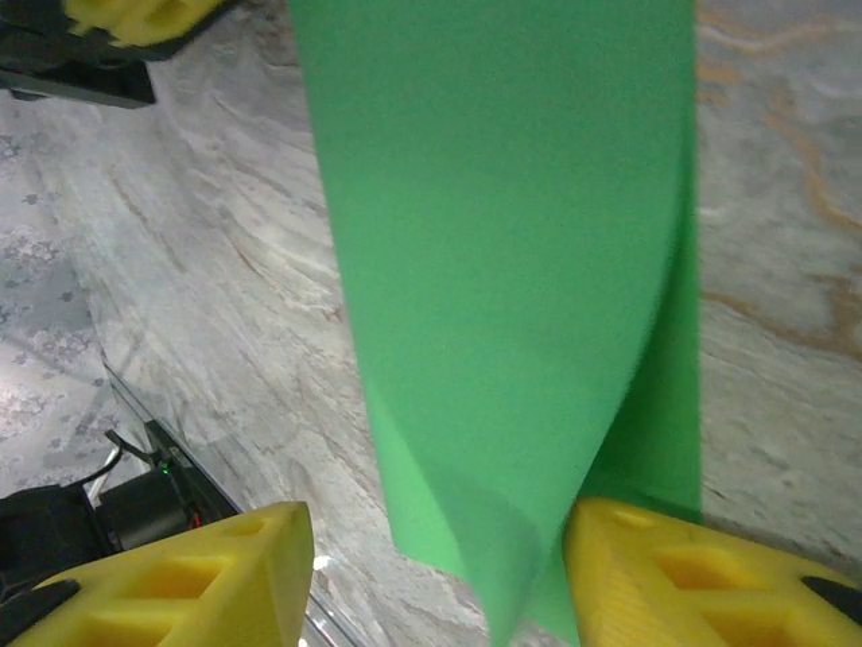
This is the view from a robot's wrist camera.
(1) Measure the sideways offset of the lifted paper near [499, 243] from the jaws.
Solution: 1.2 cm to the right
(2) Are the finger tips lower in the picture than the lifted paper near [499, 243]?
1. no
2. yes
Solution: 2
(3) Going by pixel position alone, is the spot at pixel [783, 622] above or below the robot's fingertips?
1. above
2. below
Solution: 2
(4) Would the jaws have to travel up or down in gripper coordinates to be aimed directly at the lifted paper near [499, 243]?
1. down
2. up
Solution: 2
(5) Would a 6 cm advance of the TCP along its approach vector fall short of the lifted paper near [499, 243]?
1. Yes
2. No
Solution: 2
